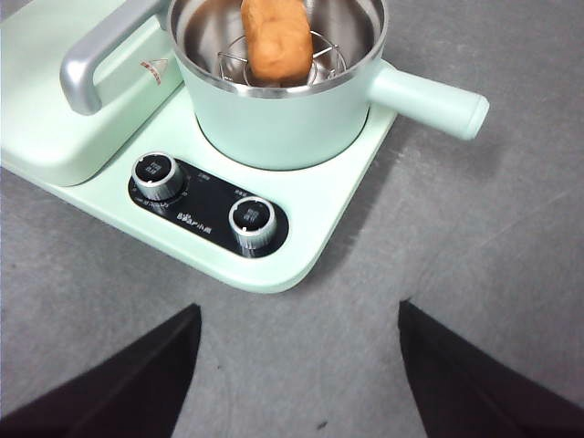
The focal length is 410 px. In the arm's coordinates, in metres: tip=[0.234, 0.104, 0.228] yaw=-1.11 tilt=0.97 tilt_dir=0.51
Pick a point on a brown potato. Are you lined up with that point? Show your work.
Brown potato: at (276, 38)
Where the gripper would land, going straight down: (315, 420)
Offset right in the image ≈ -0.023 m
Offset up in the image ≈ 0.229 m
Image right, in the arm's axes = (cos(yaw), sin(yaw)) = (cos(-1.11), sin(-1.11)) = (0.445, -0.896)
Image up, in the arm's axes = (-sin(yaw), cos(yaw)) = (0.896, 0.445)
Move = offset right · image right + offset up · image up = -0.023 · (0.445, -0.896) + 0.229 · (0.896, 0.445) = (0.195, 0.123) m
Goal = tip + move = (0.234, 0.104) + (0.195, 0.123) = (0.429, 0.227) m
Length of the move = √(0.195² + 0.123²) = 0.231 m
Lined up (within 0.02 m)? 0.231 ≥ 0.02, so no
